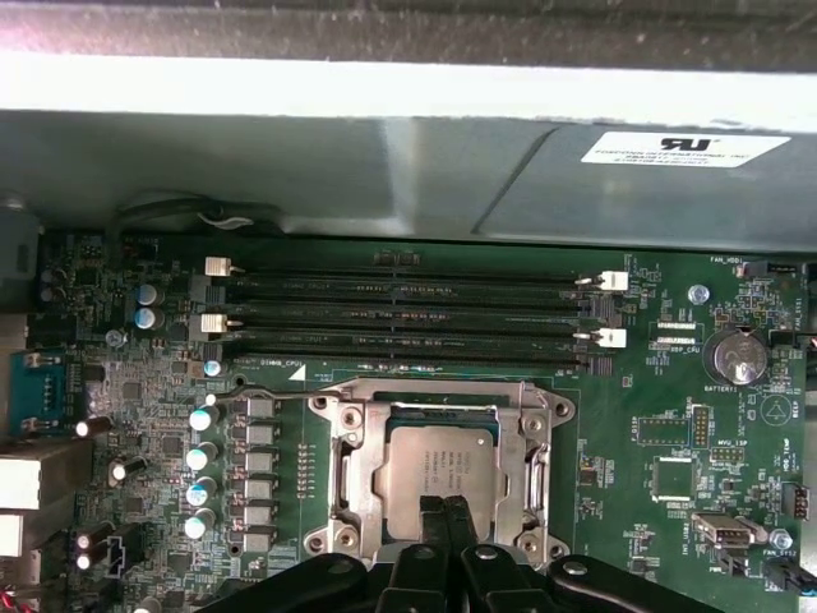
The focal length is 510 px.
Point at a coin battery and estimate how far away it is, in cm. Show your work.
Location: (737, 356)
Edge pixels: (705, 358), (767, 358)
Span in the image = 767 - 705 = 62 px
Real span ≈ 2.3 cm
Distance from the camera = focal length × real span / span in the image = 510 × 2.3 / 62 = 18.9 cm
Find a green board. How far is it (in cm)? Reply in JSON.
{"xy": [632, 428], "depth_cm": 19.7}
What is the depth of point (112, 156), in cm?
11.9
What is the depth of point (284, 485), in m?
0.197
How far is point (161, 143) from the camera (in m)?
0.111
